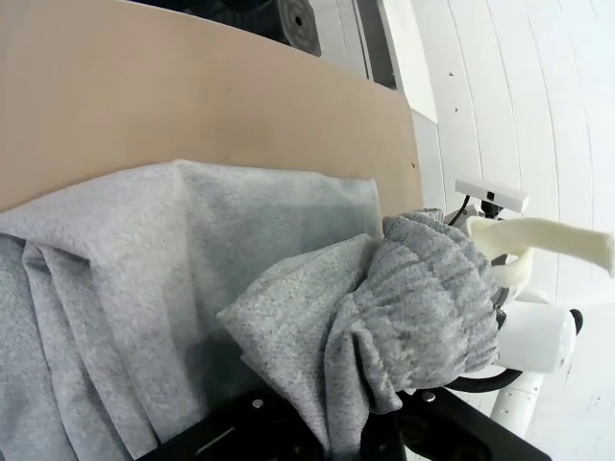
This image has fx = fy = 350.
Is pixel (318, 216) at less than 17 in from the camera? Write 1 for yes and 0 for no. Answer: 1
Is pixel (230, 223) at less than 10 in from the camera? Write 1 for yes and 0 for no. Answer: 1
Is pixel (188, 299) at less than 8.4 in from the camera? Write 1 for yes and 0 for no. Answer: 1
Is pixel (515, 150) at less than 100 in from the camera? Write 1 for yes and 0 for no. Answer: 1
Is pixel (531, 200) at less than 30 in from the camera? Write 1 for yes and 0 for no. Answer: 0
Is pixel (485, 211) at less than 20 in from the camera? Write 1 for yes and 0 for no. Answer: 1
